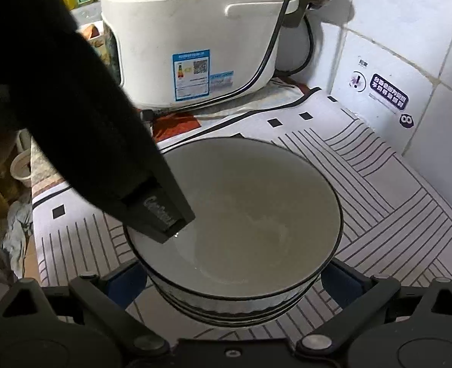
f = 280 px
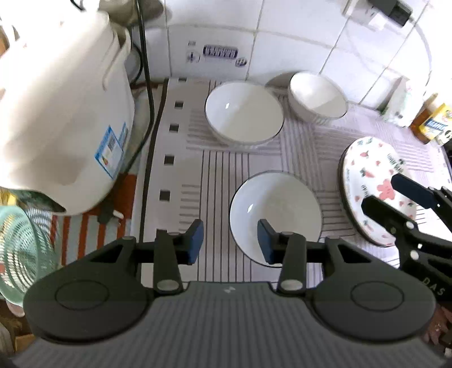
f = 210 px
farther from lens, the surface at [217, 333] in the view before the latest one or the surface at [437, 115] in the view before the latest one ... the surface at [437, 115] in the view before the latest one
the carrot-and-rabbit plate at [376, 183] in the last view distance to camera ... 13.0 in
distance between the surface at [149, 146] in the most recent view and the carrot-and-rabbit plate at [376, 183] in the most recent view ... 16.0 in
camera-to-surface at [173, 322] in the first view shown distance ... 7.7 in
